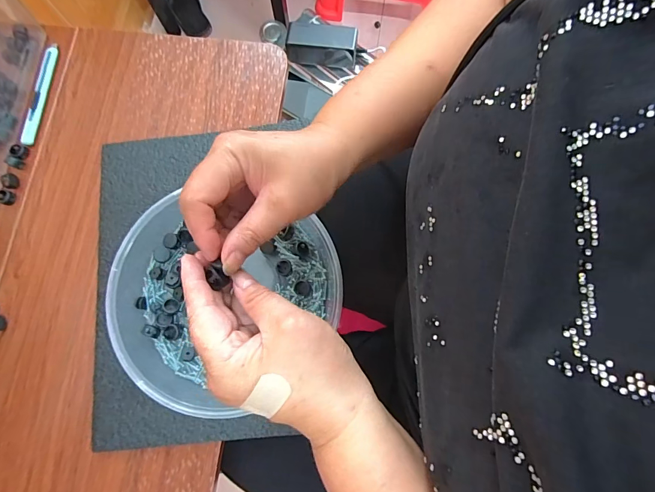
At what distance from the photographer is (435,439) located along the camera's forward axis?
169 mm

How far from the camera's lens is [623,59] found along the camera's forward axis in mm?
135

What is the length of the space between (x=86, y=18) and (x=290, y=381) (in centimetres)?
124.5

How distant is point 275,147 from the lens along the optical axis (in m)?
0.229

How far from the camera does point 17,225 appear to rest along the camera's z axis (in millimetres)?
458

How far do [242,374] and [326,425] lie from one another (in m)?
0.054

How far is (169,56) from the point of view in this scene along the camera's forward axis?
1.591 feet

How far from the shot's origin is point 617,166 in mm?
130

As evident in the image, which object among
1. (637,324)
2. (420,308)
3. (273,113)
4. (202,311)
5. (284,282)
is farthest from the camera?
(273,113)

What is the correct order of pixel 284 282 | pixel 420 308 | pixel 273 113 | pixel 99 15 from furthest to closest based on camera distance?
pixel 99 15
pixel 273 113
pixel 284 282
pixel 420 308

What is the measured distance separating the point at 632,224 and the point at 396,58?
20.6cm

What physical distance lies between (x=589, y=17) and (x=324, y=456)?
9.40 inches

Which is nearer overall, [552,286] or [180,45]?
[552,286]

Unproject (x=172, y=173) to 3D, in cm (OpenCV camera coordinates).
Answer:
(-18.6, -8.7, 43.6)

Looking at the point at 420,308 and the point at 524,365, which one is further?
the point at 420,308

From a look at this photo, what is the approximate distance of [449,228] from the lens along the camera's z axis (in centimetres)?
17.4

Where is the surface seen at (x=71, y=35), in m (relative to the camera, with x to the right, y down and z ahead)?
(-0.361, -0.296, 0.511)

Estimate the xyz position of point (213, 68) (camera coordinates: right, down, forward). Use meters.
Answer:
(-0.147, -0.228, 0.467)

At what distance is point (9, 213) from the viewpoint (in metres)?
0.462

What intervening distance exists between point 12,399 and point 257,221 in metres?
0.410

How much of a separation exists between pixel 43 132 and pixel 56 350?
0.939ft

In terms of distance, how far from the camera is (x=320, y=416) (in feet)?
0.652

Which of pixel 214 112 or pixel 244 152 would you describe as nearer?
pixel 244 152
